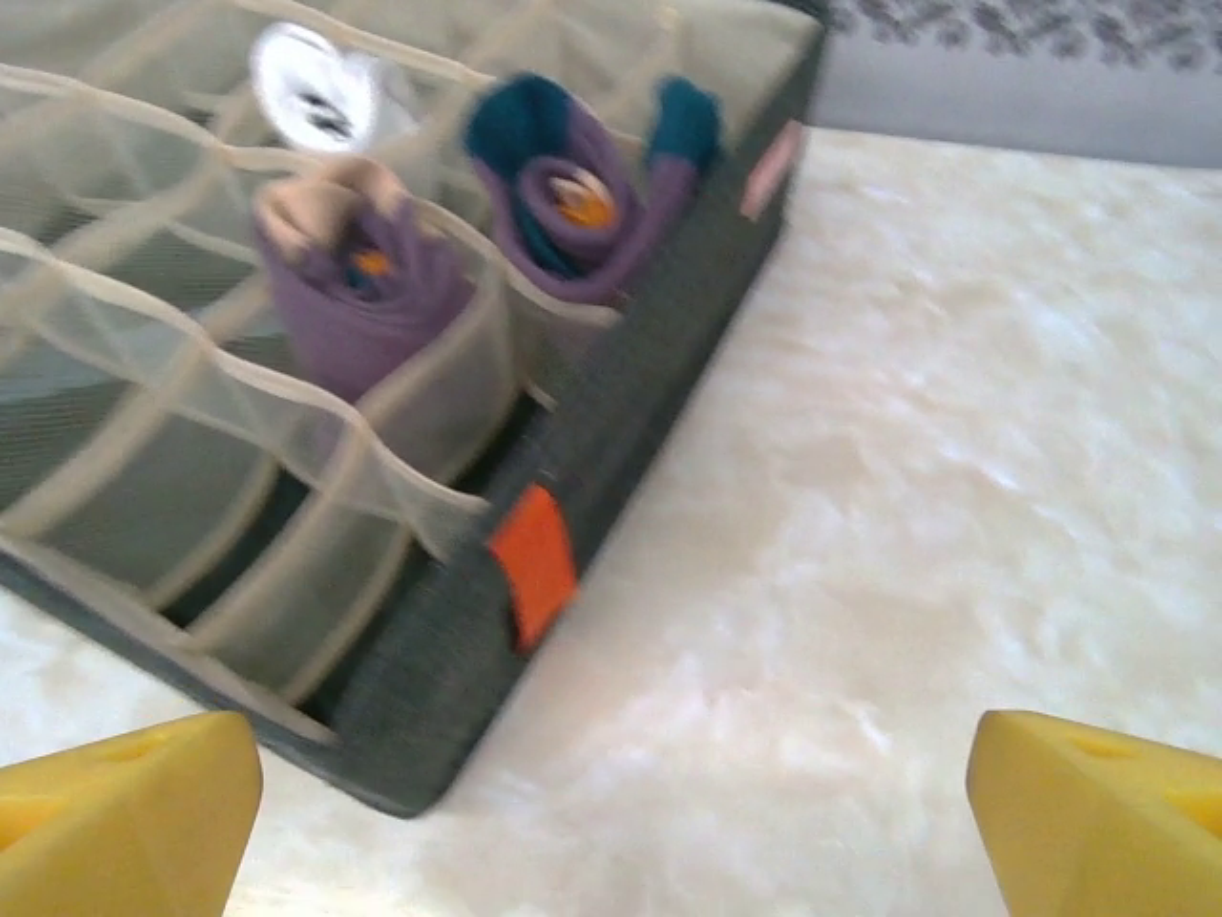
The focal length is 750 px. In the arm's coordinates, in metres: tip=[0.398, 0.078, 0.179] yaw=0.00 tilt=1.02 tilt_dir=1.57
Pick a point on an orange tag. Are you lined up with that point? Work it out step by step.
Orange tag: at (535, 564)
Spot straight below the gripper: (612, 867)
Gap right in the picture ~ -0.021 m
Gap up in the picture ~ 0.066 m
Picture right, in the arm's axes = (cos(yaw), sin(yaw)) = (cos(0.00), sin(0.00)) = (1.000, 0.000)
Picture up, in the arm's axes = (-sin(yaw), cos(yaw)) = (0.000, 1.000)
Move = gap right * picture right + gap up * picture up = -0.021 * (1.000, 0.000) + 0.066 * (0.000, 1.000) = (-0.021, 0.066) m
Target = tip + move = (0.398, 0.078) + (-0.021, 0.066) = (0.377, 0.144) m
Distance to move = sqrt((-0.021)**2 + 0.066**2) = 0.069 m
Lined up (within 0.02 m)? 0.069 >= 0.02, so no
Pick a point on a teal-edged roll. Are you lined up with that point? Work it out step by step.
Teal-edged roll: at (581, 191)
Spot straight below the gripper: (612, 867)
Gap right in the picture ~ -0.011 m
Gap up in the picture ~ 0.196 m
Picture right, in the arm's axes = (cos(yaw), sin(yaw)) = (cos(0.00), sin(0.00)) = (1.000, 0.000)
Picture up, in the arm's axes = (-sin(yaw), cos(yaw)) = (0.000, 1.000)
Move = gap right * picture right + gap up * picture up = -0.011 * (1.000, 0.000) + 0.196 * (0.000, 1.000) = (-0.011, 0.196) m
Target = tip + move = (0.398, 0.078) + (-0.011, 0.196) = (0.387, 0.274) m
Distance to move = sqrt((-0.011)**2 + 0.196**2) = 0.196 m
Lined up (within 0.02 m)? 0.196 >= 0.02, so no
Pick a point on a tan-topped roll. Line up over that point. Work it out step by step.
Tan-topped roll: at (352, 268)
Spot straight below the gripper: (612, 867)
Gap right in the picture ~ -0.082 m
Gap up in the picture ~ 0.159 m
Picture right, in the arm's axes = (cos(yaw), sin(yaw)) = (cos(0.00), sin(0.00)) = (1.000, 0.000)
Picture up, in the arm's axes = (-sin(yaw), cos(yaw)) = (0.000, 1.000)
Move = gap right * picture right + gap up * picture up = -0.082 * (1.000, 0.000) + 0.159 * (0.000, 1.000) = (-0.082, 0.159) m
Target = tip + move = (0.398, 0.078) + (-0.082, 0.159) = (0.316, 0.237) m
Distance to move = sqrt((-0.082)**2 + 0.159**2) = 0.179 m
Lined up before moving (within 0.02 m)? 0.179 >= 0.02, so no
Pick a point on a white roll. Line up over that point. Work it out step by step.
White roll: at (316, 86)
Spot straight below the gripper: (612, 867)
Gap right in the picture ~ -0.116 m
Gap up in the picture ~ 0.263 m
Picture right, in the arm's axes = (cos(yaw), sin(yaw)) = (cos(0.00), sin(0.00)) = (1.000, 0.000)
Picture up, in the arm's axes = (-sin(yaw), cos(yaw)) = (0.000, 1.000)
Move = gap right * picture right + gap up * picture up = -0.116 * (1.000, 0.000) + 0.263 * (0.000, 1.000) = (-0.116, 0.263) m
Target = tip + move = (0.398, 0.078) + (-0.116, 0.263) = (0.282, 0.341) m
Distance to move = sqrt((-0.116)**2 + 0.263**2) = 0.287 m
Lined up before moving (within 0.02 m)? 0.287 >= 0.02, so no
